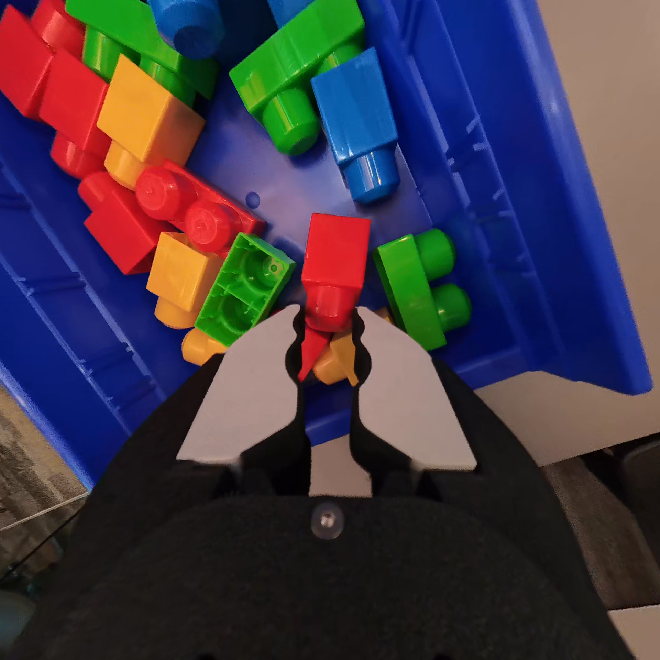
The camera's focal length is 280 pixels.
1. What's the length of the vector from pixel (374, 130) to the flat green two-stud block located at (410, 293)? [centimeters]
Best guess: 7.8 cm.
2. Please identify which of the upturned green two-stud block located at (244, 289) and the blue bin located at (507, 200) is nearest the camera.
Closer: the blue bin
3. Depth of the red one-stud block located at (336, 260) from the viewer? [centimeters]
Maybe 13.3 cm.
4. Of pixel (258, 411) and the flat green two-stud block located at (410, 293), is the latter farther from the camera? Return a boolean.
true
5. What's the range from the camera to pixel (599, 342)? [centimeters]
I'd estimate 8.6 cm.
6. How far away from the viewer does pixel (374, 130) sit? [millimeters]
Pixel (374, 130) sits about 129 mm away.
